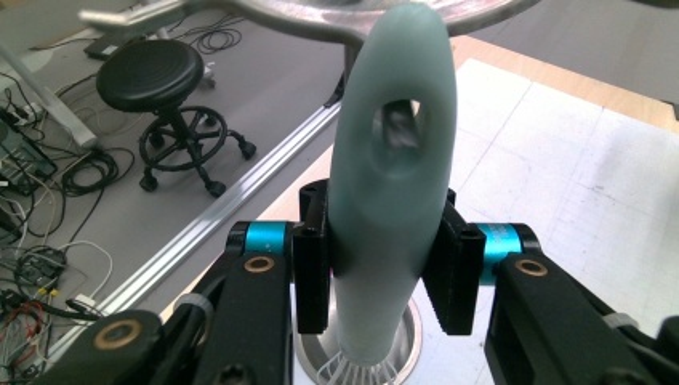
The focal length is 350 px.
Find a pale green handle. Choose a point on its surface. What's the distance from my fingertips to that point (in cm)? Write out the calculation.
Where the fingertips would meet: at (371, 212), depth ≈ 11.2 cm
Pale green handle: at (388, 190), depth ≈ 7.9 cm
Ahead = object depth − fingertip depth = 7.9 − 11.2 = -3.3 cm
Right of the fingertips ≈ 0.1 cm
Down from the fingertips ≈ -0.7 cm
Total distance = √(ahead² + right² + down²) = √((-3.3)² + 0.1² + (-0.7)²) = 3.4 cm
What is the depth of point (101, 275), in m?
1.124
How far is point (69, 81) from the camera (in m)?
1.691
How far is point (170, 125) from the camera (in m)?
1.336
